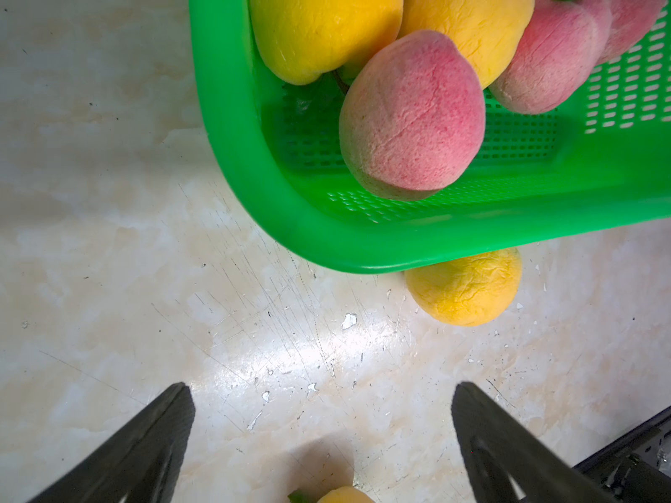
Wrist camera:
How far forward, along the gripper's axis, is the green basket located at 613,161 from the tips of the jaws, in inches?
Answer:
7.6 in.
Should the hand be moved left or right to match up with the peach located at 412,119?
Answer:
Right.
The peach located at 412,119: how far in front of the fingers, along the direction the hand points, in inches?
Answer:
2.6 in.
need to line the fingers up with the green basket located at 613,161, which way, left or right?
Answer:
Right.
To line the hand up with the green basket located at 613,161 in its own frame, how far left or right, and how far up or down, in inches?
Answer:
Right 10.5 in and up 1.4 in.
